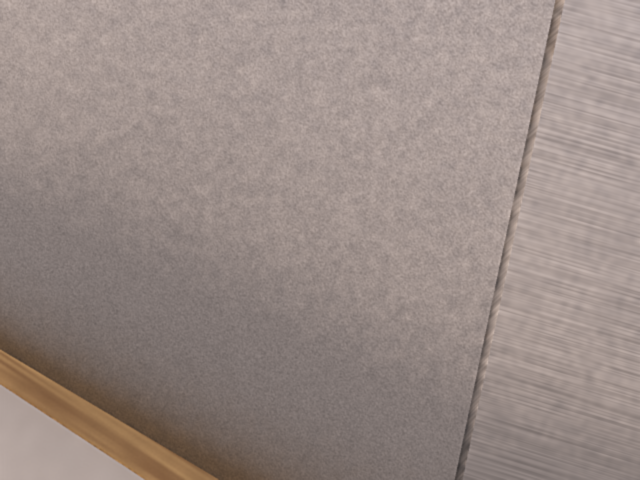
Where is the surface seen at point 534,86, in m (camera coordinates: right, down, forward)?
(0.057, -0.041, 0.584)

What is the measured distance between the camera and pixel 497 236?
61.8 centimetres

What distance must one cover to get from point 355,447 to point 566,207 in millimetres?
139

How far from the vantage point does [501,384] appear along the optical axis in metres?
0.64

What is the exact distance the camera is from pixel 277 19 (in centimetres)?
62.8

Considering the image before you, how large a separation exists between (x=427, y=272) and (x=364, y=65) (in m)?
0.07

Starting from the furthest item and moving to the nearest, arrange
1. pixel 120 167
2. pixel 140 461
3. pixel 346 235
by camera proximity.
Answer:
1. pixel 140 461
2. pixel 120 167
3. pixel 346 235

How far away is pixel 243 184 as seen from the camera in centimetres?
66.9

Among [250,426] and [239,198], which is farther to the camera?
[250,426]

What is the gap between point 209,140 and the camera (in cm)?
66.9

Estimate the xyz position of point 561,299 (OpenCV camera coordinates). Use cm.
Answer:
(6.8, 1.7, 61.3)

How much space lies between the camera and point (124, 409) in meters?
0.76

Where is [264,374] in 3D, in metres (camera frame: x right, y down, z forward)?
(-0.018, 0.043, 0.707)

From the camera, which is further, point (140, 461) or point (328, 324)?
point (140, 461)

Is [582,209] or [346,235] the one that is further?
[346,235]

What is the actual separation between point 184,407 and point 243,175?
10.7 cm

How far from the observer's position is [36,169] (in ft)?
2.38

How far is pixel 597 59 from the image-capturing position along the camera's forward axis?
22.20 inches

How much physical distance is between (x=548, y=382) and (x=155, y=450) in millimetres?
176

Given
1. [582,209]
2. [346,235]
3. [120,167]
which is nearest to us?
[582,209]

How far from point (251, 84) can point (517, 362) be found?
11.3 cm

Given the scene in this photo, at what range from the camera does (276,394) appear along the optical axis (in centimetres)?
70.8

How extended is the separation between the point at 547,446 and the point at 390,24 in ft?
0.45
